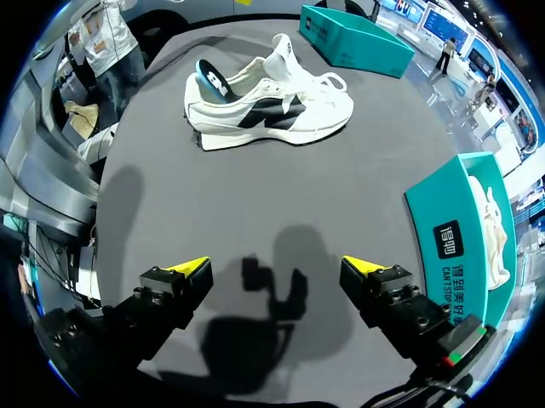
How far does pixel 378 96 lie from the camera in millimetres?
374

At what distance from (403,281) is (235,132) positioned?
27.4cm

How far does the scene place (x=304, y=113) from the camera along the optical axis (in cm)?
25.7

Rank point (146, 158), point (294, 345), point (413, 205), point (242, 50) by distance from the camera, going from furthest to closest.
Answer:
point (242, 50) → point (146, 158) → point (413, 205) → point (294, 345)

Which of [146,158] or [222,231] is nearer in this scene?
[222,231]

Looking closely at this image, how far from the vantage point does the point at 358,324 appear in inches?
7.75

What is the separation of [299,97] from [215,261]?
0.875 ft

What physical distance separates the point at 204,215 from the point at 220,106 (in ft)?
0.51

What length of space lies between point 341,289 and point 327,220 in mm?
104

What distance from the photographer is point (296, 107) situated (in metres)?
0.25

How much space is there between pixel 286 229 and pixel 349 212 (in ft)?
0.33

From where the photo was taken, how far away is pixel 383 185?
278mm

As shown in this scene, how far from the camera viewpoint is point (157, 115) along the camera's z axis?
321 mm

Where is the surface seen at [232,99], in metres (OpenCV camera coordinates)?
(-0.064, -0.142, 0.234)

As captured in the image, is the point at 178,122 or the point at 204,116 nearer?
the point at 204,116

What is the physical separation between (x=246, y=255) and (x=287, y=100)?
22.5cm

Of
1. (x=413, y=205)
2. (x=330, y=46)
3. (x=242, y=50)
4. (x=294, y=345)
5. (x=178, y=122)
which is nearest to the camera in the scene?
(x=294, y=345)

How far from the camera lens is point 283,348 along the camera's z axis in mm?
184

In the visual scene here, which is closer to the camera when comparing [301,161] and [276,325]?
[276,325]

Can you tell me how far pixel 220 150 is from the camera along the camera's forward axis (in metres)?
0.29

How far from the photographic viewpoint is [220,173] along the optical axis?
273mm

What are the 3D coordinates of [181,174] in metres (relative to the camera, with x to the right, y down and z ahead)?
(-0.157, -0.036, 0.270)

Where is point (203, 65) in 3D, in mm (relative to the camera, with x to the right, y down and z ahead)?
(-95, -172, 177)
